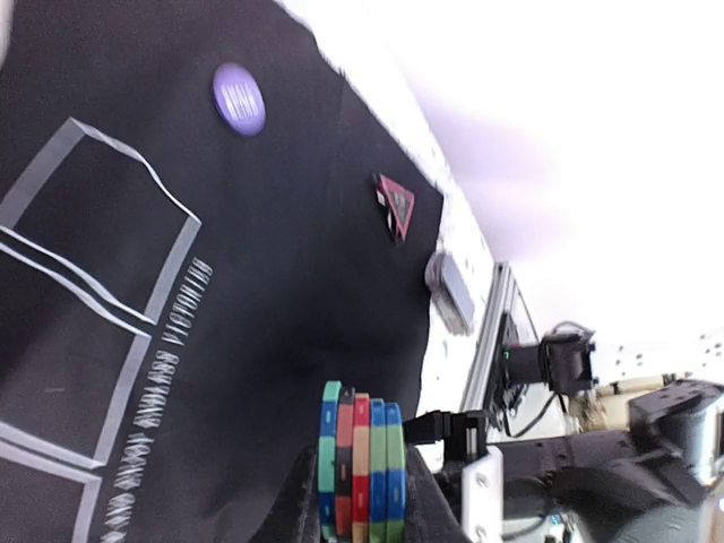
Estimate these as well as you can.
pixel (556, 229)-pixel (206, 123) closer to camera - pixel (206, 123)
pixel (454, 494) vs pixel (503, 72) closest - pixel (454, 494)
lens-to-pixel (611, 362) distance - 15.6 inches
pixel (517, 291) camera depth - 27.9 inches
